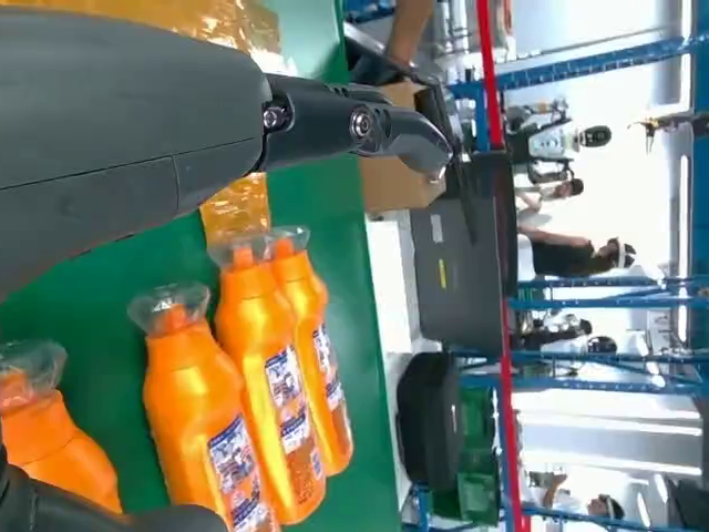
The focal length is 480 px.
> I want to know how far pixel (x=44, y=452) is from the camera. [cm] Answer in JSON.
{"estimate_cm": 23.3}
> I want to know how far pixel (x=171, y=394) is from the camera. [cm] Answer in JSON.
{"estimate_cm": 33.6}
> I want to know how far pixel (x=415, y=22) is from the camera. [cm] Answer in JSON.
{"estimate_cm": 96.9}
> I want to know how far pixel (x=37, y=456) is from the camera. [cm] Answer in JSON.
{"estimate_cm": 23.0}
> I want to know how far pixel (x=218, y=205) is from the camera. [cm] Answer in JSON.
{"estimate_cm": 45.7}
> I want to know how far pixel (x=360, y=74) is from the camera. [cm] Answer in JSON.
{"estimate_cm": 80.8}
